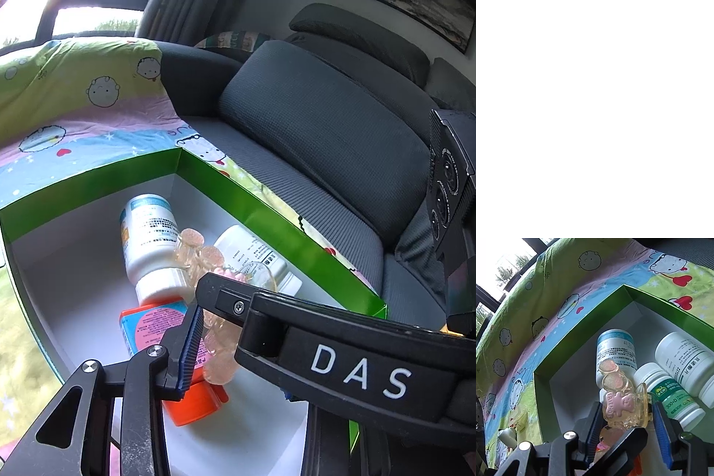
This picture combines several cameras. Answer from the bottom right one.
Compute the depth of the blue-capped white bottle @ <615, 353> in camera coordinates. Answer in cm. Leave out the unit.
18.0
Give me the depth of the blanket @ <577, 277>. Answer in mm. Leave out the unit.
490
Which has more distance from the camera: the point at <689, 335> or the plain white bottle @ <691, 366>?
point at <689, 335>
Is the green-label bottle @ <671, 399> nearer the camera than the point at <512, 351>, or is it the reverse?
green-label bottle @ <671, 399>
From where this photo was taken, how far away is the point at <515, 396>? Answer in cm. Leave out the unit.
44.6
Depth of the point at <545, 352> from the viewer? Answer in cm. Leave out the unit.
43.2
